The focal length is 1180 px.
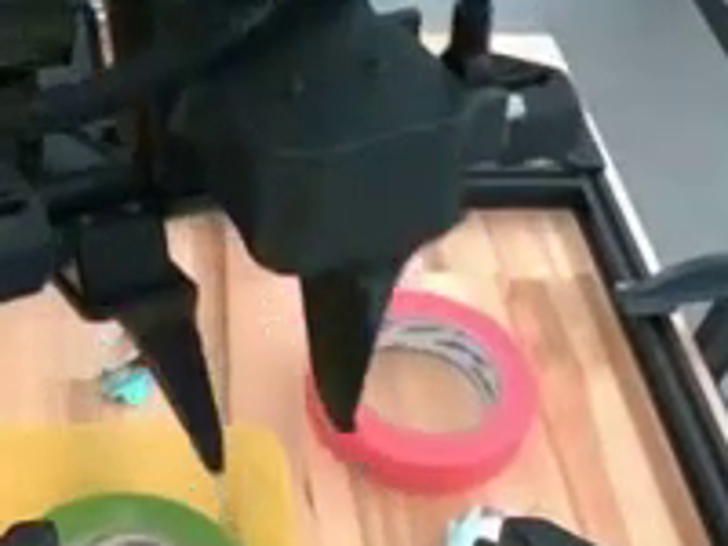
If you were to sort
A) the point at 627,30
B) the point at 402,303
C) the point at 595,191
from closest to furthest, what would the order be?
the point at 402,303 < the point at 595,191 < the point at 627,30

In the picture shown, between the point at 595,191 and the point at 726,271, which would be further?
the point at 595,191

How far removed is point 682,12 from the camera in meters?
2.69

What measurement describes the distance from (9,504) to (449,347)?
0.845 ft

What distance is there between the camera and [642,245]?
762 mm

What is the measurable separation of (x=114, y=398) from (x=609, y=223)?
1.099 feet

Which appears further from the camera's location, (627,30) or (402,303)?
(627,30)

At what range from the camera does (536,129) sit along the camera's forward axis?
785 mm

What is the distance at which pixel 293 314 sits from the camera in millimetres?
679

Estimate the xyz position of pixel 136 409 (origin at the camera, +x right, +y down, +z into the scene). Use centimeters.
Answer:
(-12.0, 7.2, 60.6)

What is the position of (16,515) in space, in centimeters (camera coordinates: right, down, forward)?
(-16.8, 11.7, 54.6)

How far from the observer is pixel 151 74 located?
275 millimetres

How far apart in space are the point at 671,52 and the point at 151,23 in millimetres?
2414

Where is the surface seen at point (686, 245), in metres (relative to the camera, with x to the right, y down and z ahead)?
(0.539, -0.040, 2.147)

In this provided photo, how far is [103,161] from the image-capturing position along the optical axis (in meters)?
0.30

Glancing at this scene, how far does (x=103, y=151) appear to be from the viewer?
0.999 feet

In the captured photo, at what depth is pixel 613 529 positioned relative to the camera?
2.030 feet

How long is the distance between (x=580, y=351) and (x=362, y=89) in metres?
0.47

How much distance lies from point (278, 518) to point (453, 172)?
327mm

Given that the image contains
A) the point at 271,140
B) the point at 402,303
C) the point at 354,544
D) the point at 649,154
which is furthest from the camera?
the point at 649,154

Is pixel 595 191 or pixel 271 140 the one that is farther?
pixel 595 191

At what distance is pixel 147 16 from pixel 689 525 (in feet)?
1.49

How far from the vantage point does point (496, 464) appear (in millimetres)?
615
